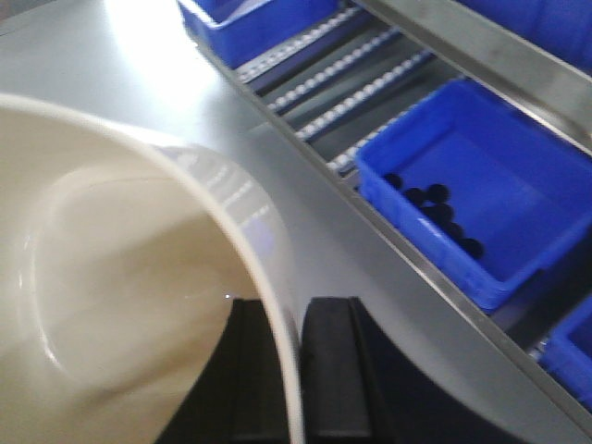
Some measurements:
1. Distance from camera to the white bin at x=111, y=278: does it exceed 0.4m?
No.
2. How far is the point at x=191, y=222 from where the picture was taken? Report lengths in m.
0.157
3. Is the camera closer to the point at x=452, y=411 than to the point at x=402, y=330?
Yes.
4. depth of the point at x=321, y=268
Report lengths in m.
1.256
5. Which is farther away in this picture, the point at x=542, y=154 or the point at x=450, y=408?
point at x=542, y=154
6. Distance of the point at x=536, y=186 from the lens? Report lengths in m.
0.961
